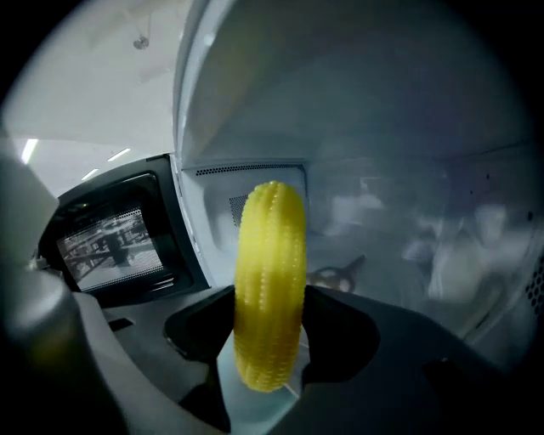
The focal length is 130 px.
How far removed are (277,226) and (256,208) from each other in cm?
1.8

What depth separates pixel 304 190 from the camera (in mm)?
313

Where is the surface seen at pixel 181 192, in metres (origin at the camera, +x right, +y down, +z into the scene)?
(-0.120, -0.038, 0.149)

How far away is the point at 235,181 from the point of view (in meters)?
0.20

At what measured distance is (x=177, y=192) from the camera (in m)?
0.15

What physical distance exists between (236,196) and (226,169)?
0.154 feet

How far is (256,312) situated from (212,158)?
17.0 cm

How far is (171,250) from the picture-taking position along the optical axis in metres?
0.17

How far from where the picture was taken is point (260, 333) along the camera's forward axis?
0.06 metres

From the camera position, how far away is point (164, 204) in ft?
0.48

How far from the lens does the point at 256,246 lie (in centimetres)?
7.3

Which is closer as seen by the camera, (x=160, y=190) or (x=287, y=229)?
(x=287, y=229)

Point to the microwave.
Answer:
[408,171]

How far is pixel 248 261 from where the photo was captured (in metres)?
0.07

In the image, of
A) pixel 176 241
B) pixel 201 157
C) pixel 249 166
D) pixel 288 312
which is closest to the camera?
pixel 288 312

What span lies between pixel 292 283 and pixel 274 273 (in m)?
0.01

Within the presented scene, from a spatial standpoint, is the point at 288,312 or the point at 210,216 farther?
the point at 210,216

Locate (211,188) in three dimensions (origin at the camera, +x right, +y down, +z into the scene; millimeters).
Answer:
(-85, -46, 168)
